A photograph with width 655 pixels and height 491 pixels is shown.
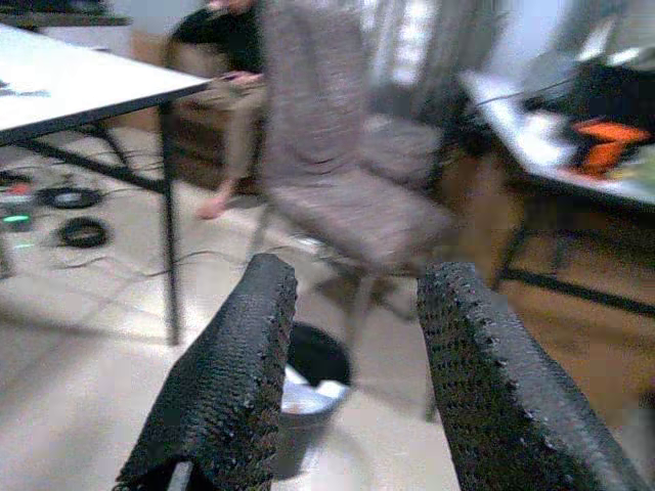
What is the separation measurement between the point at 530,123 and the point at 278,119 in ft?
2.100

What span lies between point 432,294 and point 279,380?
41 millimetres

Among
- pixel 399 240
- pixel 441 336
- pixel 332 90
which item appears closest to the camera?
pixel 441 336

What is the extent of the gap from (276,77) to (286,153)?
200mm

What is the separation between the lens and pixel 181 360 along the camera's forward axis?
6.6cm

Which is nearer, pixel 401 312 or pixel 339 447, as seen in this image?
pixel 339 447

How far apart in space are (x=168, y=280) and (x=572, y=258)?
0.954m

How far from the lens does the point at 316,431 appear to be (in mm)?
835

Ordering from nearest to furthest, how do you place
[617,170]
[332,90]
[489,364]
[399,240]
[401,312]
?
[489,364]
[617,170]
[399,240]
[332,90]
[401,312]

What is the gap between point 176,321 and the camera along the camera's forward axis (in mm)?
1111

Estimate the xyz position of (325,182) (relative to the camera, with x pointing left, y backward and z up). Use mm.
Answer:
(2, -1225, 169)

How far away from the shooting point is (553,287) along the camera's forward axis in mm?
856

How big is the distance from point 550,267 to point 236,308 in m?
0.930

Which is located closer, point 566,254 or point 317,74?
point 566,254

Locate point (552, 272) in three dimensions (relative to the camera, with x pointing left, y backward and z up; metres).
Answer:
(-0.470, -0.865, -0.068)

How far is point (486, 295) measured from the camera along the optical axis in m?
0.083

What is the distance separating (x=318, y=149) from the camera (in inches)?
48.58

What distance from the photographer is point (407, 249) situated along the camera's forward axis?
1.026 metres

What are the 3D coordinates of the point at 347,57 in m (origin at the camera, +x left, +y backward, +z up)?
(-0.062, -1.240, 0.545)

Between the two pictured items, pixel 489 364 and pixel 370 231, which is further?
pixel 370 231

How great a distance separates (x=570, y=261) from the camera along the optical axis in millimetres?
940

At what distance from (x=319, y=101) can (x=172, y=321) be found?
73.5 centimetres

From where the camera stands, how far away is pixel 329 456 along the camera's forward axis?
968 mm
